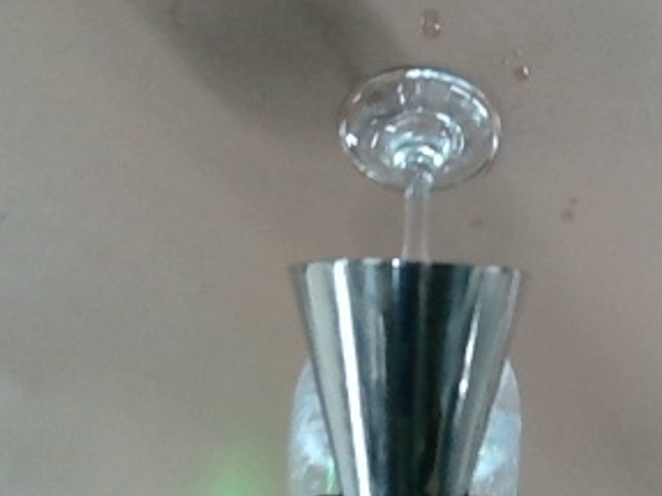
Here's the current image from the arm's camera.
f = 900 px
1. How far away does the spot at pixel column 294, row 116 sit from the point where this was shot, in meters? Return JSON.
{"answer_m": 0.391}
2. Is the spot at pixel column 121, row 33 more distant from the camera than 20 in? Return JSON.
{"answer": false}
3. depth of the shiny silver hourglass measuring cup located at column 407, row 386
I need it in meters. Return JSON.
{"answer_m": 0.138}
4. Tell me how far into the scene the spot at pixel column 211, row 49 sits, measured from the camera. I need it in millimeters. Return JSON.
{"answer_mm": 368}
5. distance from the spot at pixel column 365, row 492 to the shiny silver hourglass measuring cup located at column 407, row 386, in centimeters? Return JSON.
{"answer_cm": 1.9}
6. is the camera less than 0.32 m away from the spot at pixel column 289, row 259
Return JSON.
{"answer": false}
